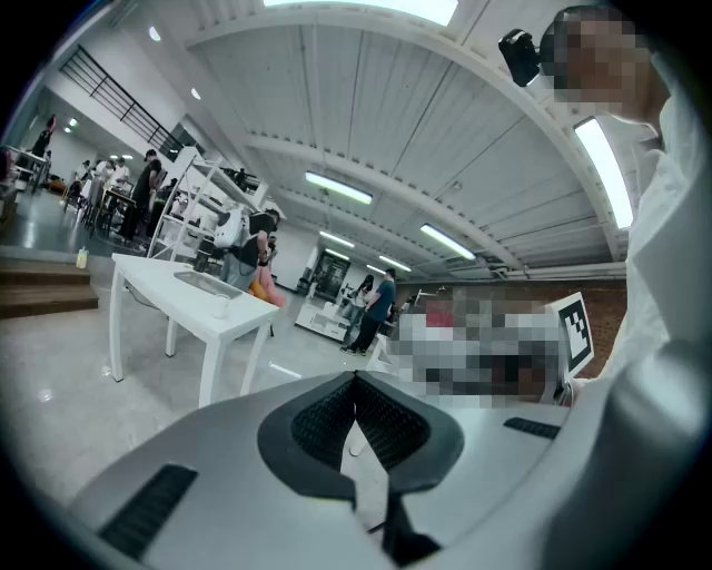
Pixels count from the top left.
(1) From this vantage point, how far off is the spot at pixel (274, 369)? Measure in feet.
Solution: 5.1
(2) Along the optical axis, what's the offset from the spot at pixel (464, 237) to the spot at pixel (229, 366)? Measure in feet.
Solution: -5.7
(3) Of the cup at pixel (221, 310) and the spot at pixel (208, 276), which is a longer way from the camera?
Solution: spot at pixel (208, 276)
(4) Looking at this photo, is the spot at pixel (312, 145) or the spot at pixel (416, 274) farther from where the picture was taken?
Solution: spot at pixel (416, 274)
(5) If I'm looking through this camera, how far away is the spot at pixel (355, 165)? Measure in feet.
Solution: 7.5
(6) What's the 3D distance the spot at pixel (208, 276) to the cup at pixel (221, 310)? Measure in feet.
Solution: 2.1
